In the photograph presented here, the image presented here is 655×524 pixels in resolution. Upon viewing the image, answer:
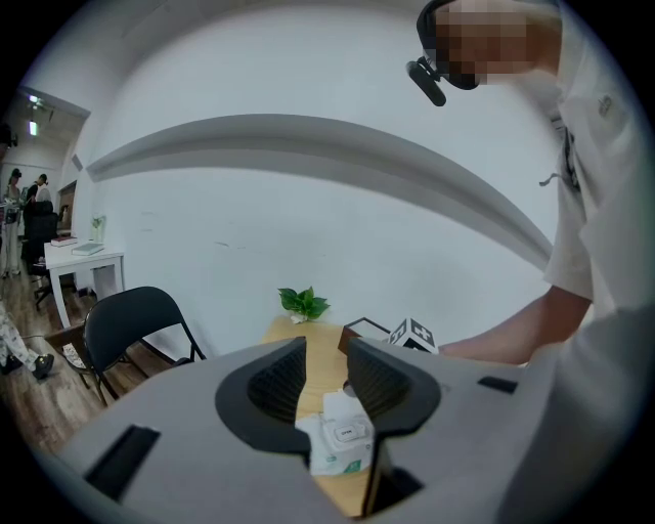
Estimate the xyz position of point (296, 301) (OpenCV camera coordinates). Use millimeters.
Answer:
(-130, 160, 606)

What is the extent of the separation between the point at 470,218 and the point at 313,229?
2.592 ft

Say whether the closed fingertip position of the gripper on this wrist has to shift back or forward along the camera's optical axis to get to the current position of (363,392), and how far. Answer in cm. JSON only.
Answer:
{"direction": "back", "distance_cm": 3.4}

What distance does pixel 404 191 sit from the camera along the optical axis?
59.3cm

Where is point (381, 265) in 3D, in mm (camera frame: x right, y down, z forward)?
(225, 15, 637)

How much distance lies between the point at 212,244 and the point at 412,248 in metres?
0.914

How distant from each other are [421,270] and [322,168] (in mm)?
620

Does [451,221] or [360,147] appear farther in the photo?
[451,221]

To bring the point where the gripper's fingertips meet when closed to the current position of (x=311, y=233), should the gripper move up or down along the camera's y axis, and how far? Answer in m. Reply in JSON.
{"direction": "up", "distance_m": 0.168}

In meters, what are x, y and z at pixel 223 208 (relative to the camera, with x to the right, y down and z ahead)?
(-0.472, -0.243, 0.598)

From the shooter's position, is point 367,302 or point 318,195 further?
point 367,302

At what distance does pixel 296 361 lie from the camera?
0.094 meters

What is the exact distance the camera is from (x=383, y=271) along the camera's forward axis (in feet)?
2.103

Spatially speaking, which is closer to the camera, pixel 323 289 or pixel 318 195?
pixel 318 195

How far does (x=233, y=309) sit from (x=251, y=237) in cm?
36.1

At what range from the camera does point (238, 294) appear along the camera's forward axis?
653mm

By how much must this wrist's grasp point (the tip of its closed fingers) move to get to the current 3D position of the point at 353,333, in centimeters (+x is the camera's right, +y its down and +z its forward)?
(7.3, 17.5, 35.5)

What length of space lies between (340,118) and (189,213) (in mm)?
790

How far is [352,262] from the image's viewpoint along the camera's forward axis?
2.082ft

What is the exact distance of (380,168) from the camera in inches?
22.74

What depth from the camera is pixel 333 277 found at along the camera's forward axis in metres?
0.643

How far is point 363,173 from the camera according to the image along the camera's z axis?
22.91 inches

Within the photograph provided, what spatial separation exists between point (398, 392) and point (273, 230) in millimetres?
647

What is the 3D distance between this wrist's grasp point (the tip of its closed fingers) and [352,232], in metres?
0.544

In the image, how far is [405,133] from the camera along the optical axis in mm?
409
